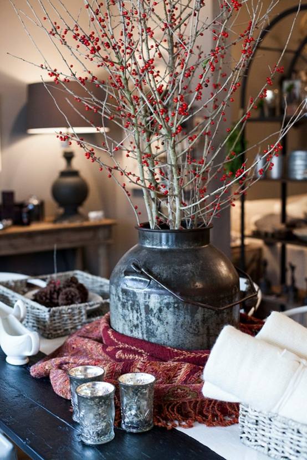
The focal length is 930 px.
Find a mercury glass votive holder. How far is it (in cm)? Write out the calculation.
Location: (137, 401)
Edge pixels: (136, 372), (137, 432)
Size in pixels = √((137 - 136)² + (432 - 372)²) = 60 px
Physical size ≈ 10.5 cm
Depth = focal length · physical size / size in pixels = 930 · 10.5 / 60 = 162.8 cm
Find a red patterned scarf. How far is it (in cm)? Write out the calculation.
Location: (143, 360)
Edge pixels: (52, 353), (236, 404)
Size in pixels = √((236 - 52)² + (404 - 353)²) = 191 px
Physical size ≈ 36.4 cm
Depth = focal length · physical size / size in pixels = 930 · 36.4 / 191 = 177.2 cm
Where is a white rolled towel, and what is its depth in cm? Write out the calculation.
Location: (251, 369)
Edge pixels: (211, 351), (287, 386)
Size in pixels = √((287 - 211)² + (386 - 351)²) = 84 px
Physical size ≈ 13.5 cm
Depth = focal length · physical size / size in pixels = 930 · 13.5 / 84 = 149.5 cm
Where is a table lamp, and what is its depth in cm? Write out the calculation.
Location: (57, 122)
Edge pixels: (55, 83), (74, 221)
Size in pixels = √((74 - 55)² + (221 - 83)²) = 139 px
Physical size ≈ 63.9 cm
Depth = focal length · physical size / size in pixels = 930 · 63.9 / 139 = 427.5 cm
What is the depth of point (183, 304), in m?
1.767
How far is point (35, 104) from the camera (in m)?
4.272
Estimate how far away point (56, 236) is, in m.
4.371
